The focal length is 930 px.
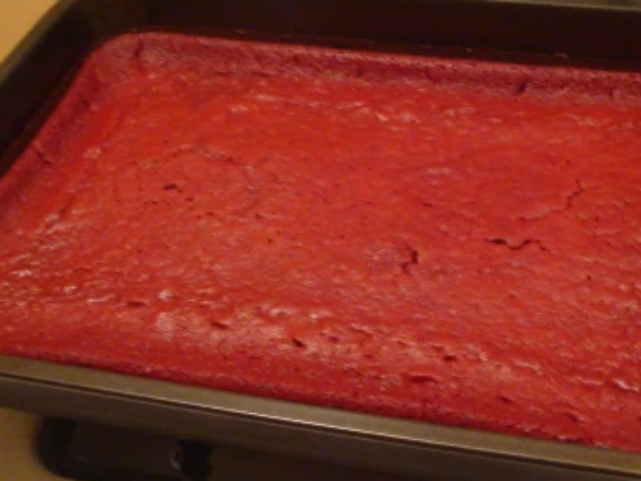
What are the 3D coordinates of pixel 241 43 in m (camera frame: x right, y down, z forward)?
(-0.06, -0.16, 0.75)

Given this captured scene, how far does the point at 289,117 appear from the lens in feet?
2.29

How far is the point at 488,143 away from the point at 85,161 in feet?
0.95

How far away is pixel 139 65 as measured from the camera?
759 millimetres

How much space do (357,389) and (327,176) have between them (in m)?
0.18

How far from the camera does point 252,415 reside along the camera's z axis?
1.50 ft

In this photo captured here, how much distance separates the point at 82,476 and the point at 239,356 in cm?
12

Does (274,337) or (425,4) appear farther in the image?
(425,4)

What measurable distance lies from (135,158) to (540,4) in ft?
1.03

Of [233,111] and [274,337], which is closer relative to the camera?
[274,337]

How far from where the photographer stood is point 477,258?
578mm

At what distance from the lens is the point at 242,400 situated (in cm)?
46

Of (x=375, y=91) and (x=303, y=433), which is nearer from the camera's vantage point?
(x=303, y=433)

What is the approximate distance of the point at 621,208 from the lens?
594mm

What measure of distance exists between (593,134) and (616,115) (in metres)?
0.03

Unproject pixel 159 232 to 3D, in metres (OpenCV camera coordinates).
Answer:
(-0.10, -0.01, 0.63)

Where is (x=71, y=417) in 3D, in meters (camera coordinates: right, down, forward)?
(-0.14, 0.10, 0.54)

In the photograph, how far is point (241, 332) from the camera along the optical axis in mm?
559

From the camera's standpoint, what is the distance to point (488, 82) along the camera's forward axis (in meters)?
0.70

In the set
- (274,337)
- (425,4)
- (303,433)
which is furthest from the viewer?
(425,4)

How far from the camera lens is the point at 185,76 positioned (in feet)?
2.46

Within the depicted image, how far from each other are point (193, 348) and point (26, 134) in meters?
0.24

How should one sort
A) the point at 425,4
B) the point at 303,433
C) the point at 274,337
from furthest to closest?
the point at 425,4 > the point at 274,337 > the point at 303,433
